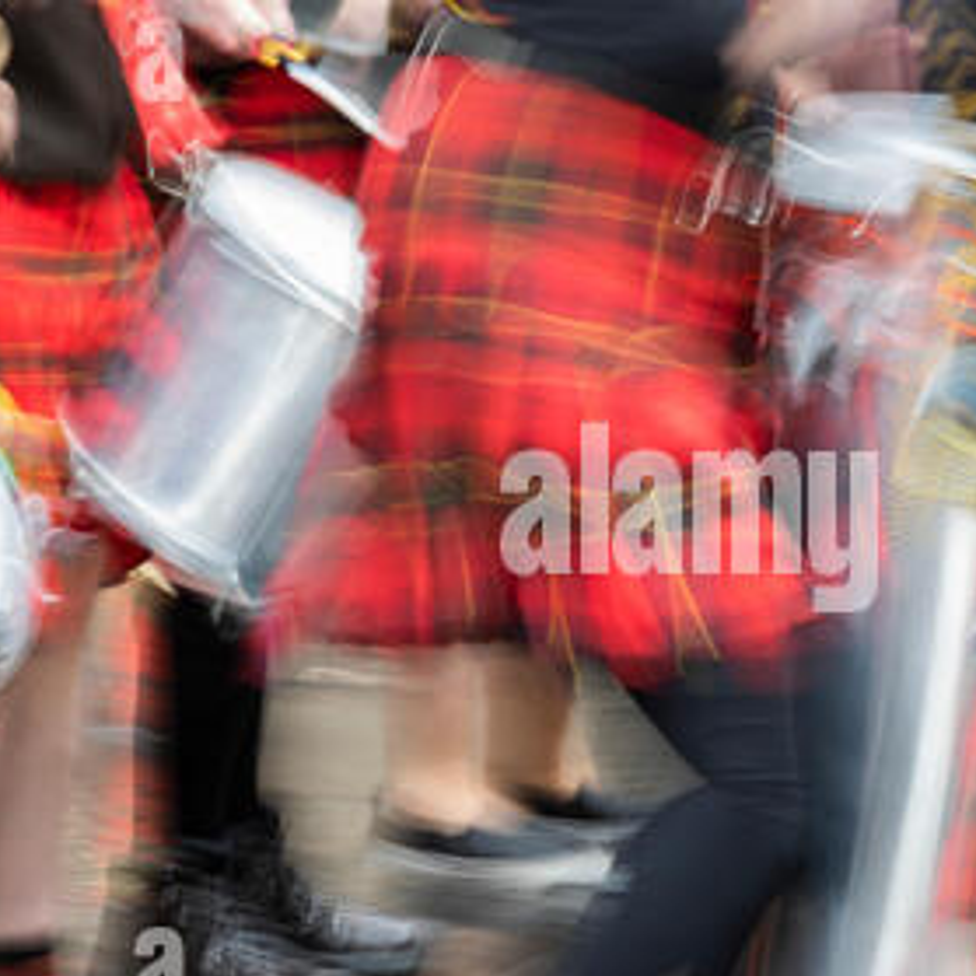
The object referred to as the black shoe seen at (498, 855) is roughly 0.25 m long.
Tip to tip, the silver snare drum seen at (229, 376) measures about 0.40 m.
A ruler laid along the red plaid skirt seen at (536, 362) would read about 0.50 m.
